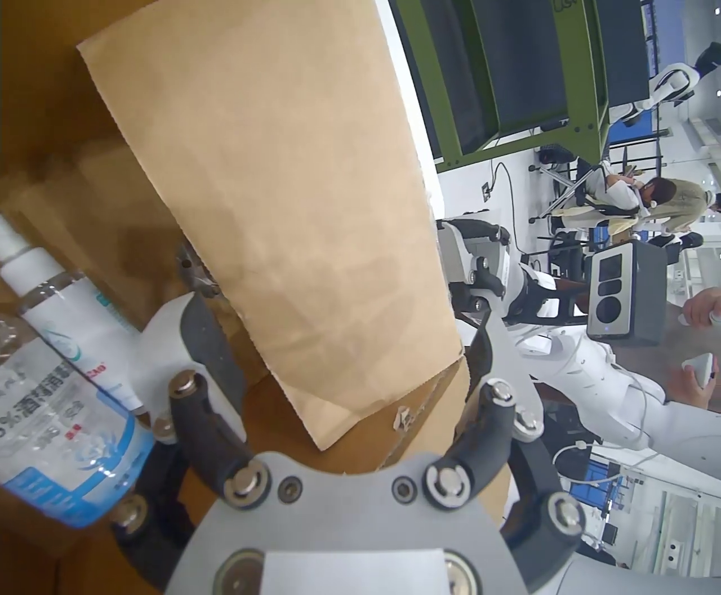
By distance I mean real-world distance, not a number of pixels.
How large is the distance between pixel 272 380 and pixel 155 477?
0.582 feet

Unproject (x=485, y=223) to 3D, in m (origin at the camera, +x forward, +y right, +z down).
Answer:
(0.195, 0.100, -0.055)

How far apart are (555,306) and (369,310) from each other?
8.12 inches

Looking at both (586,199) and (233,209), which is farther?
(586,199)

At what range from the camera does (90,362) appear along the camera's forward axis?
0.481 ft

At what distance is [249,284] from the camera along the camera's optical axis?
129 mm

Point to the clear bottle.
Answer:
[66, 405]

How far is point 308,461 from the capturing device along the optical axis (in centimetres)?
16.3

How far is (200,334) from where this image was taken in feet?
0.300

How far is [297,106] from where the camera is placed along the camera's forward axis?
0.110 meters

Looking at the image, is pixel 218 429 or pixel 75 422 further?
pixel 75 422

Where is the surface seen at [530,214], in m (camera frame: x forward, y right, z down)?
(2.672, 1.843, -0.866)

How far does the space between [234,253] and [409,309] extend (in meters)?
0.100

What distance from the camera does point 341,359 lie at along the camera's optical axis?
15.6 cm

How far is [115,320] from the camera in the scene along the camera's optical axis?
6.37 inches

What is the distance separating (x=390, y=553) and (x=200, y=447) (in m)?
0.047

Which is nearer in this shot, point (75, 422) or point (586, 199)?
point (75, 422)

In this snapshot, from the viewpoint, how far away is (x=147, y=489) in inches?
2.62
